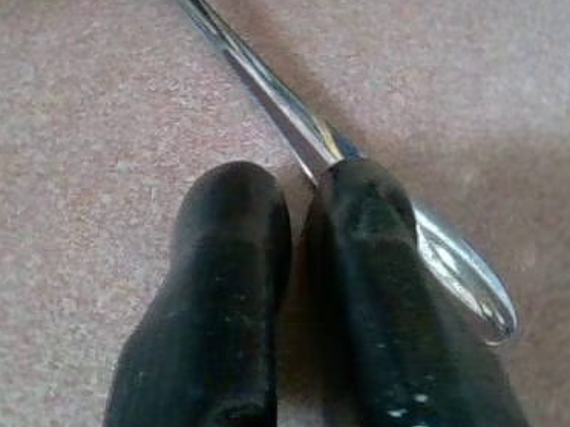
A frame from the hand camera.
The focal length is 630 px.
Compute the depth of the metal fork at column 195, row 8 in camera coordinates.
Roughly 133 mm
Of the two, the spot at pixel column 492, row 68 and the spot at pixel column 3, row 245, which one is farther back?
The spot at pixel column 492, row 68
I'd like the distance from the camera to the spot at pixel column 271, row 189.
Roughly 96 mm
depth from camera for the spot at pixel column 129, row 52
Roughly 129 mm
